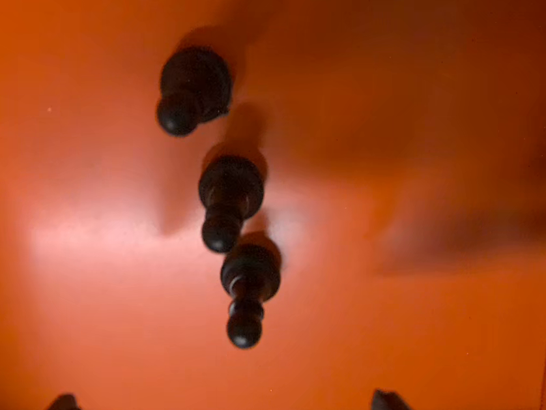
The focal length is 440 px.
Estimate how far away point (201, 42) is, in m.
0.096
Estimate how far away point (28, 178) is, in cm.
11.6
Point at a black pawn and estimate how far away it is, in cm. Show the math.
Position in the image: (251, 266)
Edges: (250, 243), (250, 347)
Size in the image = 347 - 243 = 104 px
Actual size ≈ 2.4 cm
Depth = focal length × actual size / size in the image = 440 × 2.4 / 104 = 10.2 cm
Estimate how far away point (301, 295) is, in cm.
12.0
